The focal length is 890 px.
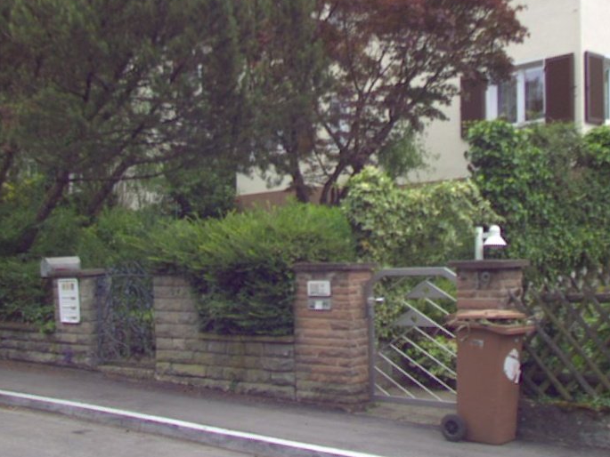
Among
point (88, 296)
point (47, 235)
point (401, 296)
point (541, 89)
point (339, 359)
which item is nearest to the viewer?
point (339, 359)

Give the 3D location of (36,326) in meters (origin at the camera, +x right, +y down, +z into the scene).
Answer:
(-3.25, 1.16, 10.56)

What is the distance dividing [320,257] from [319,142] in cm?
571

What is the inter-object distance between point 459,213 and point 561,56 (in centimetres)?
877

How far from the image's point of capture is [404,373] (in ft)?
30.0

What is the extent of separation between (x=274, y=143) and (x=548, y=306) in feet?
17.4

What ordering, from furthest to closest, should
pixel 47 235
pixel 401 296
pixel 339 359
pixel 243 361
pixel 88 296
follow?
pixel 47 235 → pixel 88 296 → pixel 401 296 → pixel 243 361 → pixel 339 359

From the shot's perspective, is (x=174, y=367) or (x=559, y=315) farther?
(x=174, y=367)

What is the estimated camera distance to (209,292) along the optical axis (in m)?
8.79

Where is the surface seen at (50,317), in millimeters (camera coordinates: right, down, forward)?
(-3069, 1052, 10512)

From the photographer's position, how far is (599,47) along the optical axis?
57.6 ft

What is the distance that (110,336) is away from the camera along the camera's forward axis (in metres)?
10.1

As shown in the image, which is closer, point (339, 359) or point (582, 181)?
point (339, 359)

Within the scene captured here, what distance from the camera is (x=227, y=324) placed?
864 centimetres

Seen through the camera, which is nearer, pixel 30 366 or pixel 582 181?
pixel 30 366

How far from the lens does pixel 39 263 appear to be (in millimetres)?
10963

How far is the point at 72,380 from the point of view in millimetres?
9345

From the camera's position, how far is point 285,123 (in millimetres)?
11282

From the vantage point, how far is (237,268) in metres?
8.37

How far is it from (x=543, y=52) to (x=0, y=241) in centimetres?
1129

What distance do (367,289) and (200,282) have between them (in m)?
1.86

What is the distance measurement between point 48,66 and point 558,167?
21.7 ft

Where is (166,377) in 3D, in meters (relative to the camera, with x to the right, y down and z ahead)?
(-1.44, 1.50, 9.10)
